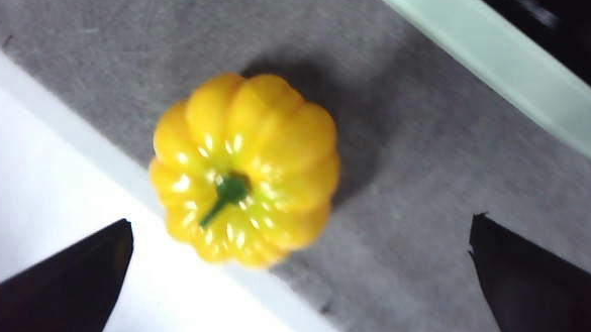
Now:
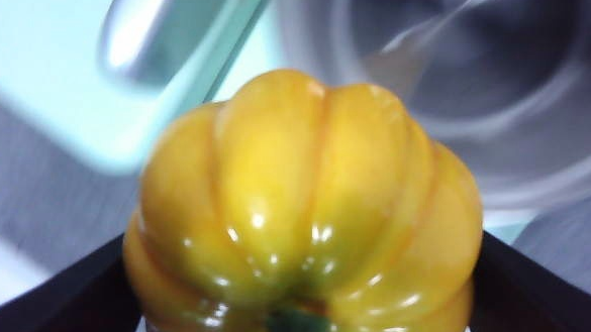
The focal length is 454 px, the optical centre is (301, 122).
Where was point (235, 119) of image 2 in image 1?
moved
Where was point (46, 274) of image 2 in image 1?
[44, 92]
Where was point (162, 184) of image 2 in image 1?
moved
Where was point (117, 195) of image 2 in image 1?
out of view
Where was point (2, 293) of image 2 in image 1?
out of view
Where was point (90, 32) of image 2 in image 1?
out of view
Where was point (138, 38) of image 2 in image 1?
out of view
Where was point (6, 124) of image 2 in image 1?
out of view
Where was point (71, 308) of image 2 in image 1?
on the gripper
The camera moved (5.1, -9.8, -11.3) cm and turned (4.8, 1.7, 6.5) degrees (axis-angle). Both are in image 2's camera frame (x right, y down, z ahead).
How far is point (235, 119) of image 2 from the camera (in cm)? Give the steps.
In image 1: it moved, so can't triangulate
Estimated depth ~ 8.6 cm
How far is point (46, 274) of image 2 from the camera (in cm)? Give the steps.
In image 1: (44, 92)
Lens distortion: small
With the camera's turn undone = (44, 92) rotated by (-4.8, -1.7, -6.5) degrees = (26, 160)
Shift in y = 160 - 274 = -114 px
Pixels from centre = 160 - 122 = 38 px
Depth = (focal length * move down - pixels from centre * move ahead) / shift = (454 * (-9.8) - 38 * (-11.3)) / (-114) = (-4449.2 - (-429.4)) / (-114) = -4019.8 / (-114) = 35.3 cm
